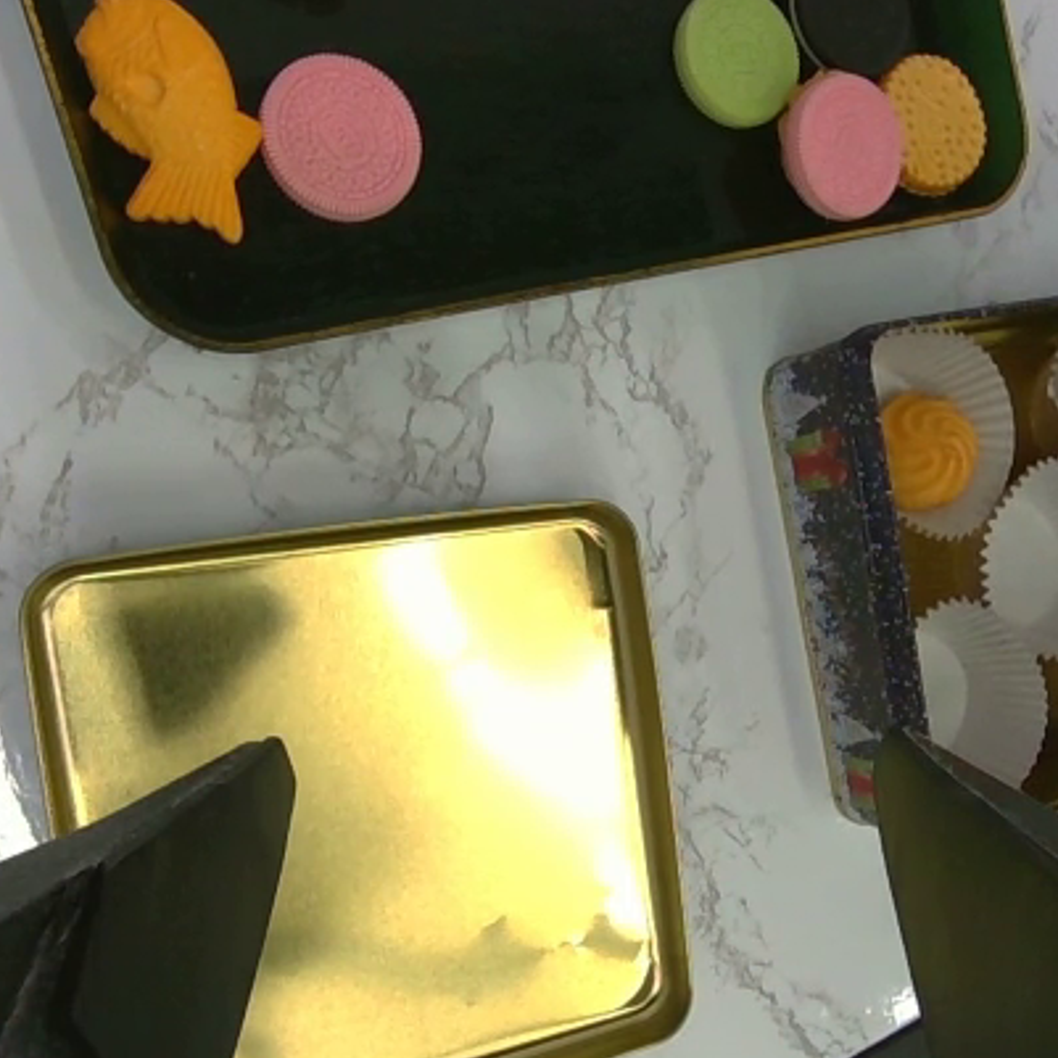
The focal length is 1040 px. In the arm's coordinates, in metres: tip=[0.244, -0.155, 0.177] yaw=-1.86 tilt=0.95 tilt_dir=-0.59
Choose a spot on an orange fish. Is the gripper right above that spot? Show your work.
Orange fish: at (164, 101)
Where the gripper would land: (366, 704)
Offset right in the image ≈ -0.056 m
Offset up in the image ≈ 0.157 m
Image right, in the arm's axes = (cos(yaw), sin(yaw)) = (cos(-1.86), sin(-1.86)) = (-0.285, -0.958)
Image up, in the arm's axes = (-sin(yaw), cos(yaw)) = (0.958, -0.285)
Move = offset right · image right + offset up · image up = -0.056 · (-0.285, -0.958) + 0.157 · (0.958, -0.285) = (0.166, 0.009) m
Goal = tip + move = (0.244, -0.155) + (0.166, 0.009) = (0.410, -0.146) m
Distance to move = √(0.166² + 0.009²) = 0.166 m
Lined up (within 0.02 m)? 0.166 ≥ 0.02, so no
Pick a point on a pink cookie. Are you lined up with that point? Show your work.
Pink cookie: at (341, 133)
Where the gripper would land: (366, 704)
Offset right in the image ≈ -0.010 m
Offset up in the image ≈ 0.160 m
Image right, in the arm's axes = (cos(yaw), sin(yaw)) = (cos(-1.86), sin(-1.86)) = (-0.285, -0.958)
Image up, in the arm's axes = (-sin(yaw), cos(yaw)) = (0.958, -0.285)
Move = offset right · image right + offset up · image up = -0.010 · (-0.285, -0.958) + 0.160 · (0.958, -0.285) = (0.156, -0.036) m
Goal = tip + move = (0.244, -0.155) + (0.156, -0.036) = (0.400, -0.191) m
Distance to move = √(0.156² + (-0.036)²) = 0.160 m
Lined up (within 0.02 m)? 0.160 ≥ 0.02, so no
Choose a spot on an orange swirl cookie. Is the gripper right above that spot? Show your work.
Orange swirl cookie: at (927, 431)
Where the gripper would land: (366, 704)
Offset right in the image ≈ 0.186 m
Offset up in the image ≈ 0.090 m
Image right, in the arm's axes = (cos(yaw), sin(yaw)) = (cos(-1.86), sin(-1.86)) = (-0.285, -0.958)
Image up, in the arm's axes = (-sin(yaw), cos(yaw)) = (0.958, -0.285)
Move = offset right · image right + offset up · image up = 0.186 · (-0.285, -0.958) + 0.090 · (0.958, -0.285) = (0.033, -0.204) m
Goal = tip + move = (0.244, -0.155) + (0.033, -0.204) = (0.277, -0.359) m
Distance to move = √(0.033² + (-0.204)²) = 0.207 m
Lined up (within 0.02 m)? 0.207 ≥ 0.02, so no
